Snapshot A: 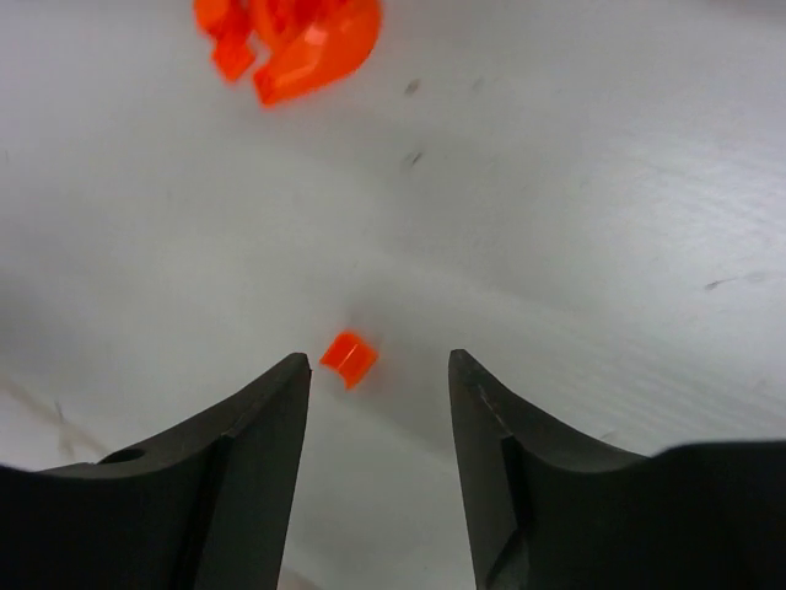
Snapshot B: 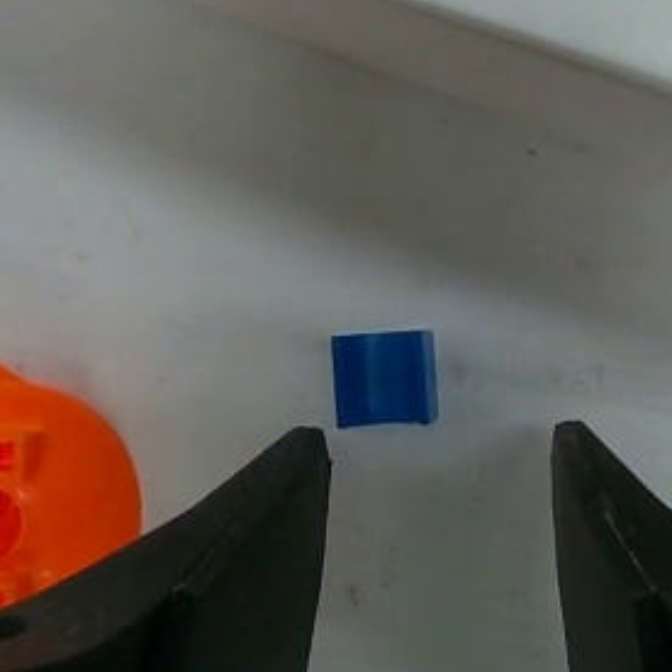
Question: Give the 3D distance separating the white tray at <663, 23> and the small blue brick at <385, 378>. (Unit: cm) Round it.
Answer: 10

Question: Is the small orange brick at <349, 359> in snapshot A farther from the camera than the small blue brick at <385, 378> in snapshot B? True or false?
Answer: true

